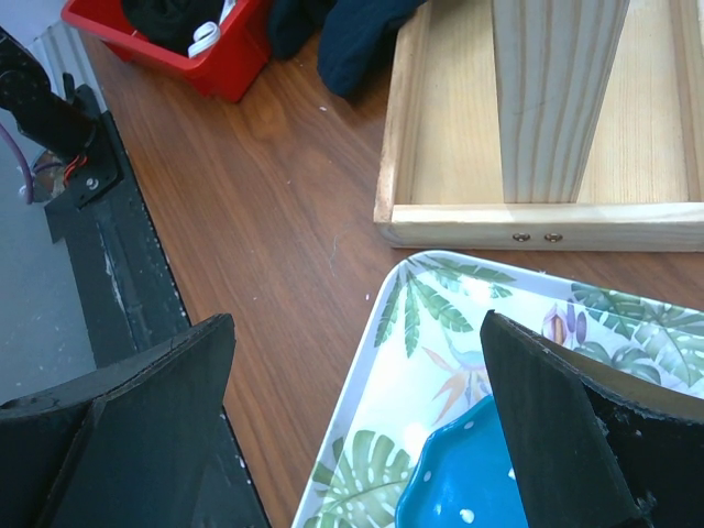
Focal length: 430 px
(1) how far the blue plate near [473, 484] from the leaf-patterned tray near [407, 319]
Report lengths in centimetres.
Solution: 12.6 centimetres or so.
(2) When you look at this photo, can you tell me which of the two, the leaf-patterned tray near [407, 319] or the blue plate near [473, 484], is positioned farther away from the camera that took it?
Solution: The leaf-patterned tray is the farther one.
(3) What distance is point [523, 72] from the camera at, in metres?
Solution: The depth is 0.180 metres.
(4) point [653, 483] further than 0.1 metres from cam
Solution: no
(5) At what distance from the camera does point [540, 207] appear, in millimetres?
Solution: Roughly 286 millimetres.
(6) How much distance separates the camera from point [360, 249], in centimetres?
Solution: About 38.6 centimetres.
